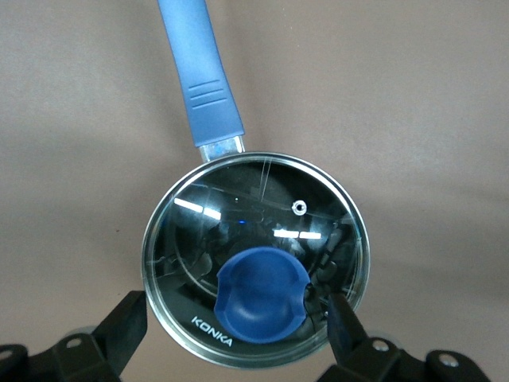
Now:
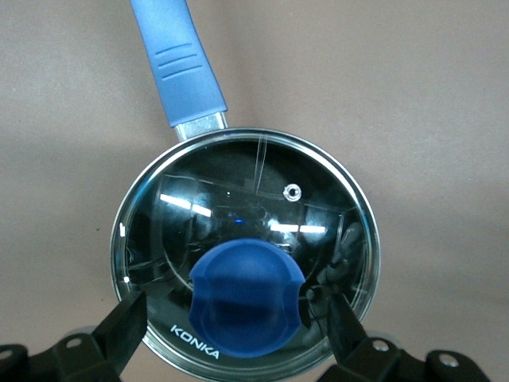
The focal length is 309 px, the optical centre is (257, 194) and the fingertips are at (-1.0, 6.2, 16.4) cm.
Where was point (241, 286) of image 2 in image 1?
[257, 285]
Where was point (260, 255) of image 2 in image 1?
[274, 260]
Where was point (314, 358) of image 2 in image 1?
[310, 347]
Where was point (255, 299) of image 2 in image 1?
[268, 296]
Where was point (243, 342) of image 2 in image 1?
[256, 332]
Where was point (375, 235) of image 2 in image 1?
[366, 244]
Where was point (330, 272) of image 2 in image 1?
[320, 273]
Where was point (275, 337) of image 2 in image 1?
[282, 329]
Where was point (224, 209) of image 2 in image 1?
[240, 218]
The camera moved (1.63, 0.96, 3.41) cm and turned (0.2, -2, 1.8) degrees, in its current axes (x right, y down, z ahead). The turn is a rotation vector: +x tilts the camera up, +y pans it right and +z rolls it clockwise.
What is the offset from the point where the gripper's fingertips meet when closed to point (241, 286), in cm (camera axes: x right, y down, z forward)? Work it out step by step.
Match in image 1: (257, 285)
Lens distortion: small
With the camera's turn undone = (257, 285) rotated by (-0.2, 2, -1.8) degrees = (271, 286)
Parallax in x = 271 − 241 = 30 px
Pixels from centre = 271 − 257 = 14 px
Depth = (focal length × move right − pixels from centre × move ahead) ÷ parallax = (309 × 1.63 − 14 × 3.41) ÷ 30 = (503.67 − 47.74) ÷ 30 = 455.93 ÷ 30 = 15.2 cm
Right of the camera = (x − centre x) × depth ÷ focal length = (241 − 257) × 15.2 ÷ 309 = -0.8 cm
Down from the camera = (y − centre y) × depth ÷ focal length = (286 − 194) × 15.2 ÷ 309 = 4.5 cm
Offset = (right, down, depth) − fingertips = (-0.8, 4.5, 15.2) − (-1.0, 6.2, 16.4) = (0.2, -1.7, -1.2) cm
If I closed now, would that point be between the fingertips? maybe
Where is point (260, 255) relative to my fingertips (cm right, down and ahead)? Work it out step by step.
Match in image 1: (274, 260)
Lens distortion: small
With the camera's turn undone = (274, 260) rotated by (-0.2, 2, -1.8) degrees = (287, 261)
Parallax in x = 287 − 260 = 27 px
Pixels from centre = 287 − 257 = 30 px
Depth = (focal length × move right − pixels from centre × move ahead) ÷ parallax = (309 × 1.63 − 30 × 3.41) ÷ 27 = (503.67 − 102.3) ÷ 27 = 401.37 ÷ 27 = 14.9 cm
Right of the camera = (x − centre x) × depth ÷ focal length = (260 − 257) × 14.9 ÷ 309 = 0.1 cm
Down from the camera = (y − centre y) × depth ÷ focal length = (255 − 194) × 14.9 ÷ 309 = 2.9 cm
Offset = (right, down, depth) − fingertips = (0.1, 2.9, 14.9) − (-1.0, 6.2, 16.4) = (1.1, -3.3, -1.5) cm
If I closed now, would that point be between the fingertips? no
